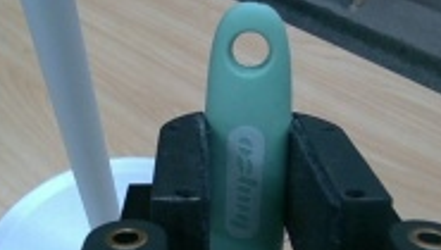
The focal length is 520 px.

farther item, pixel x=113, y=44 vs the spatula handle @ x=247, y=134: Pixel x=113, y=44.
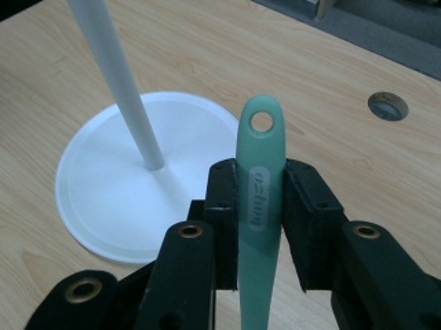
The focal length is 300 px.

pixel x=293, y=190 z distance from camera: 8.9 cm.
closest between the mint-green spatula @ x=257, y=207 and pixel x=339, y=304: Pixel x=339, y=304.
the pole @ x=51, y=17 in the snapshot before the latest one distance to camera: 18.3 cm.
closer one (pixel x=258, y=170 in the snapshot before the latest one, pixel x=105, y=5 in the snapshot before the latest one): Pixel x=258, y=170 in the snapshot before the latest one.
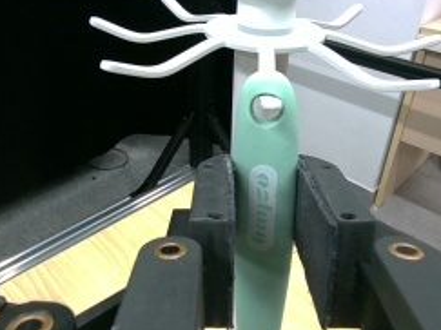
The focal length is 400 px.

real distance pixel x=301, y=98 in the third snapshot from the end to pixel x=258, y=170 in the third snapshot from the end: 38.8 cm.
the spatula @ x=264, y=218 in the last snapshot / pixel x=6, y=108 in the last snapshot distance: 142.7 cm.
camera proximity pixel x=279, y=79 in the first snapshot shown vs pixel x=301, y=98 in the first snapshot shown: Pixel x=279, y=79 in the first snapshot shown.
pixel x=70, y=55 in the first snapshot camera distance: 19.8 cm.
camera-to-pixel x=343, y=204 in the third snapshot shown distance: 8.0 cm.
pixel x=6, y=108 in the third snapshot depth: 132.1 cm.
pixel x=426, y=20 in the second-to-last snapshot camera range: 137.6 cm.
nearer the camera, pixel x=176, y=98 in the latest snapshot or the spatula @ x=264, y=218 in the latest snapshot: The spatula @ x=264, y=218 in the latest snapshot.
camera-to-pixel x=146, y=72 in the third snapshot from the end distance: 50.2 cm.
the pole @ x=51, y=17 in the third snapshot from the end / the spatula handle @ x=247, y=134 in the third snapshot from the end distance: 11.3 cm.
